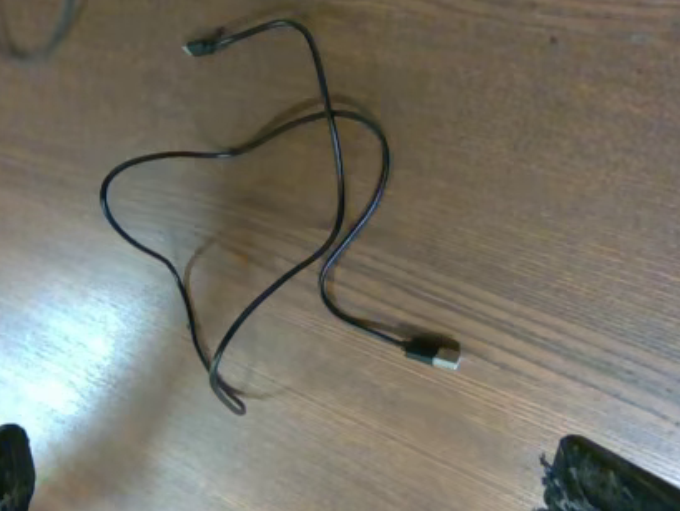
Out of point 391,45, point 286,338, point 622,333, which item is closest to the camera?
point 622,333

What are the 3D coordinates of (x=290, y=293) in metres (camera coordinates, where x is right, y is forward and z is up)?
(-0.032, 0.339, -0.024)

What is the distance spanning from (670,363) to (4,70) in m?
0.49

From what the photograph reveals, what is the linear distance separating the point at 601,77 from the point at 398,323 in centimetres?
16.1

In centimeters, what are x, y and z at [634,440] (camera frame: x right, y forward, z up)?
(14.6, 27.9, -9.2)

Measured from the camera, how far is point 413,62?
0.967ft

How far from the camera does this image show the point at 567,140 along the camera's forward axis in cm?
27.3

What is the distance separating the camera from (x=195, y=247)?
36.0 centimetres

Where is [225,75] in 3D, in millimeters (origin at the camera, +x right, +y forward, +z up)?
(-73, 336, 113)

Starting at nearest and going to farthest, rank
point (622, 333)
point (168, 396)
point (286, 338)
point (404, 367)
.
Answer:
1. point (622, 333)
2. point (404, 367)
3. point (286, 338)
4. point (168, 396)

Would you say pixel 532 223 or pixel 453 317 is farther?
pixel 453 317

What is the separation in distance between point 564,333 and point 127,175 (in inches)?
11.66

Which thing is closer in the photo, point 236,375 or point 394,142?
point 394,142

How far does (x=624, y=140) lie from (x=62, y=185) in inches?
14.59

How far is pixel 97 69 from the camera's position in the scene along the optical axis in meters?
0.37

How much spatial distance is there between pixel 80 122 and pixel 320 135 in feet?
0.63

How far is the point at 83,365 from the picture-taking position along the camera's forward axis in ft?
1.35

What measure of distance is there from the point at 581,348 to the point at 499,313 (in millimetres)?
42

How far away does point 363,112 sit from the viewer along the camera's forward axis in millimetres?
308

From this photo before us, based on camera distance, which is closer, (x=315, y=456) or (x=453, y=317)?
(x=453, y=317)

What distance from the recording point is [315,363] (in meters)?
0.34

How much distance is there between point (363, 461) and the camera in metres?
0.34

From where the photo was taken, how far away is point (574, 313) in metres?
0.28
